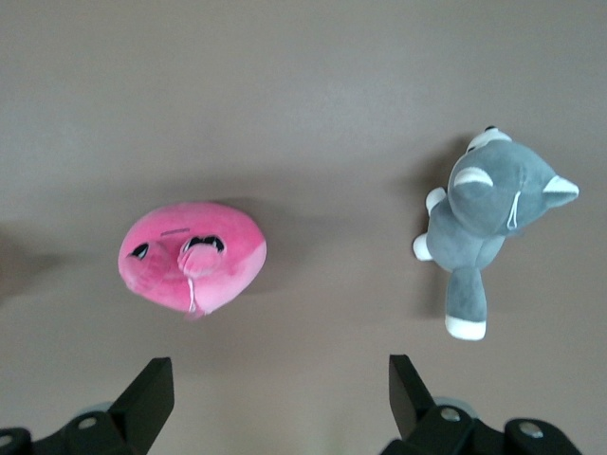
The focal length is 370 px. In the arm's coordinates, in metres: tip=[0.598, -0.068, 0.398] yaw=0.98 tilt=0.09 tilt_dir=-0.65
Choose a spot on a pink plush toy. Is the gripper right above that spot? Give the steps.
Pink plush toy: at (191, 255)
Going straight down, the gripper lands at: (297, 212)
Offset right in the image: about -0.107 m
Offset up in the image: about -0.011 m
Image right, in the arm's axes = (cos(yaw), sin(yaw)) = (cos(0.98), sin(0.98)) = (0.557, 0.830)
Image up, in the arm's axes = (-sin(yaw), cos(yaw)) = (-0.830, 0.557)
Move = offset right * image right + offset up * image up = -0.107 * (0.557, 0.830) + (-0.011) * (-0.830, 0.557) = (-0.050, -0.095) m
Goal = tip + move = (0.598, -0.068) + (-0.050, -0.095) = (0.548, -0.163) m
Length of the move = sqrt((-0.050)^2 + (-0.095)^2) = 0.107 m
Lined up (within 0.02 m)? 0.107 >= 0.02, so no
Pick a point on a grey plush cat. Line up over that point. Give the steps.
Grey plush cat: at (503, 187)
Going straight down, the gripper lands at: (297, 212)
Offset right in the image: about 0.230 m
Offset up in the image: about 0.051 m
Image right, in the arm's axes = (cos(yaw), sin(yaw)) = (cos(0.98), sin(0.98)) = (0.557, 0.830)
Image up, in the arm's axes = (-sin(yaw), cos(yaw)) = (-0.830, 0.557)
Move = offset right * image right + offset up * image up = 0.230 * (0.557, 0.830) + 0.051 * (-0.830, 0.557) = (0.086, 0.219) m
Goal = tip + move = (0.598, -0.068) + (0.086, 0.219) = (0.684, 0.151) m
Length of the move = sqrt(0.086^2 + 0.219^2) = 0.235 m
Lined up before moving (within 0.02 m)? 0.235 >= 0.02, so no
